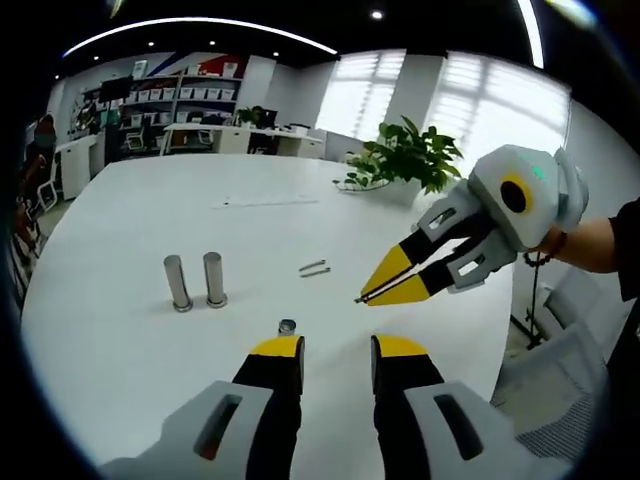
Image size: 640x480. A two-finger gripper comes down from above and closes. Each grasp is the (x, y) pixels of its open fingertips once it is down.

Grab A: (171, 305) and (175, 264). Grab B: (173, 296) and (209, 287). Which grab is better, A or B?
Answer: A

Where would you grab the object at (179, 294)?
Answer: [[160, 288], [194, 279]]

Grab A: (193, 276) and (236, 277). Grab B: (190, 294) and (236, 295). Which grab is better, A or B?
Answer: A

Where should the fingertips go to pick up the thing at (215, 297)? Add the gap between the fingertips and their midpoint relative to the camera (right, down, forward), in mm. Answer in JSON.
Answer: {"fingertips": [[198, 272], [231, 286]], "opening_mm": 45, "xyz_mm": [-127, 38, 199]}

